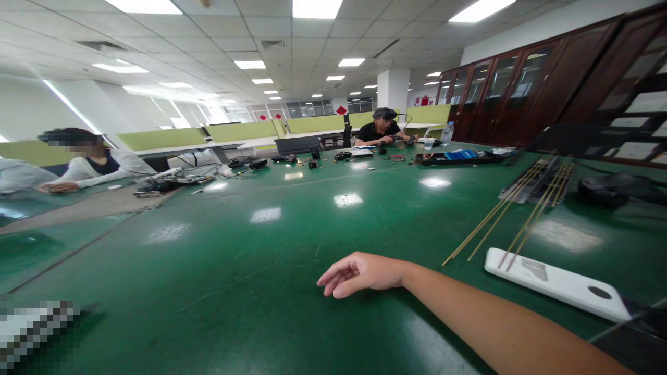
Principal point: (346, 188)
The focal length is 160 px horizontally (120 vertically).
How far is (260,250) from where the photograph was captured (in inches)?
16.17

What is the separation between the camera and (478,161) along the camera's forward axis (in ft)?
2.927

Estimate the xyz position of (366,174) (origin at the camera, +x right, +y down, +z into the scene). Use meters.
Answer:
(0.110, -0.101, 0.882)

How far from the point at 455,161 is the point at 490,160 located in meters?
0.178

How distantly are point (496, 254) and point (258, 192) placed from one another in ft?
2.854

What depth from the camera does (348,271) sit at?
0.303 m

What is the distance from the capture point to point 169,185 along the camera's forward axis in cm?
91.3

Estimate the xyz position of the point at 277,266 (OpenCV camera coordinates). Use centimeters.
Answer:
(-15.3, 23.2, 36.1)

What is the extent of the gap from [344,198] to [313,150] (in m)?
0.813

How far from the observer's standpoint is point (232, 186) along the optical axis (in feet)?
2.953

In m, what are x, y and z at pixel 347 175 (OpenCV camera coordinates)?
(0.007, -0.091, 0.884)

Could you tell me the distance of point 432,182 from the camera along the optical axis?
0.720m

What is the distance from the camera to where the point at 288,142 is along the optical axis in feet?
5.431

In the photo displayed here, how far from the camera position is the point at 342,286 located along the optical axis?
24.3 centimetres

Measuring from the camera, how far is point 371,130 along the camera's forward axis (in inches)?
65.85

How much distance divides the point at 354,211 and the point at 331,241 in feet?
0.507
